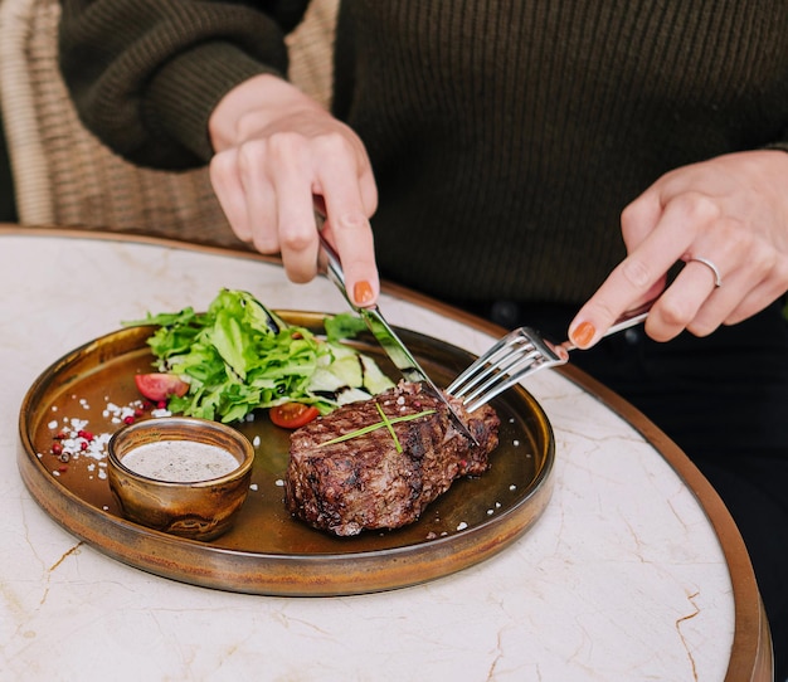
Need the cherry tomato at (160, 385)'s length. Use inches. Round it.
1
Is the grilled steak bigger than the chive garnish at (379, 425), or the other way around?
grilled steak
Give the depth of the cherry tomato at (160, 385) relative to the camera. Use inches. Round it.
31
Quick check: width of the fork, in inches? Round it.
1
